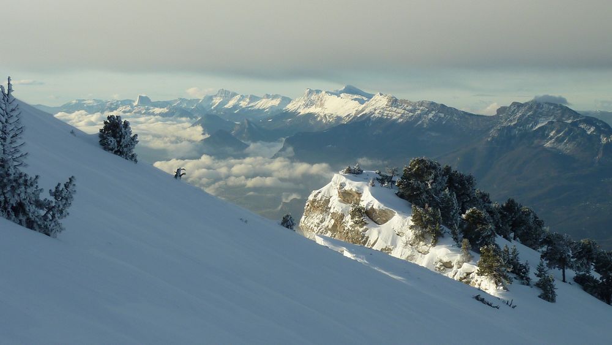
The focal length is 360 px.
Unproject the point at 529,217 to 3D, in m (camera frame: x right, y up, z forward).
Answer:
(39.56, -7.90, 62.81)

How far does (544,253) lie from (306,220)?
4537 cm

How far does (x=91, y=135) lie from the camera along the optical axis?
24328mm

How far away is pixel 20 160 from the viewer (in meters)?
8.47

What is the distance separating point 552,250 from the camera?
42594 millimetres

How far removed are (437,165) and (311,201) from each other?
32.6 metres

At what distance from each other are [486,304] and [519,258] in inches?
1211

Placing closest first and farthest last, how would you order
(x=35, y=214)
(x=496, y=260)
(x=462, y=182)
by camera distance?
(x=35, y=214) → (x=496, y=260) → (x=462, y=182)

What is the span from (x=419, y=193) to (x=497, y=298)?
29.8 metres

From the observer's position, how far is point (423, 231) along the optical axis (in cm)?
4419

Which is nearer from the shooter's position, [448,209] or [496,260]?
[496,260]

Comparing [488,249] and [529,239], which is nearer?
[488,249]

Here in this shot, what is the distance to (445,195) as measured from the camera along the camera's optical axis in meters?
45.7

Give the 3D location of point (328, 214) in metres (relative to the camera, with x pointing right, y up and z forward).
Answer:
(4.46, -8.21, 69.06)

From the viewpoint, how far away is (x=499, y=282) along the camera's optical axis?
2928 cm

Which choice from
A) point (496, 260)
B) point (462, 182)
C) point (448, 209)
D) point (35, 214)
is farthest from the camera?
point (462, 182)

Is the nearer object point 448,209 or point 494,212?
point 448,209

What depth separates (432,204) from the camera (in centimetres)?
4853

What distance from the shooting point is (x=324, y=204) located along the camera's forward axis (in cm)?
7312

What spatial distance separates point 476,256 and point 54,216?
38885 mm

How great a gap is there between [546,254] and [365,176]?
32.5m

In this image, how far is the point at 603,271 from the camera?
4294 centimetres

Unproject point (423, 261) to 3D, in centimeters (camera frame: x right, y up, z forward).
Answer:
(1376, -1036, 4147)
